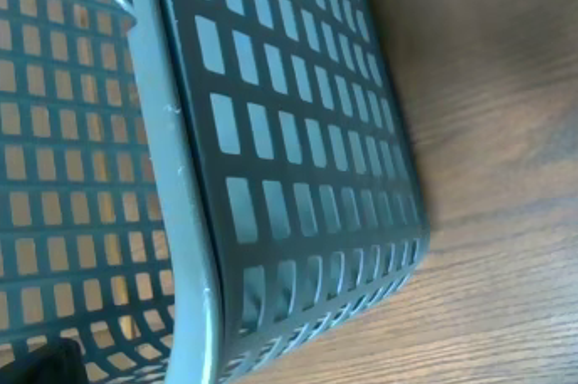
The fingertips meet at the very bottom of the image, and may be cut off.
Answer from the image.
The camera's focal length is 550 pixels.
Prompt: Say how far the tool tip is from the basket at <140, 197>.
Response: approx. 0.363 m

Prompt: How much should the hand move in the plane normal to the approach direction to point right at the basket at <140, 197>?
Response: left: 0.155 m, down: 0.127 m

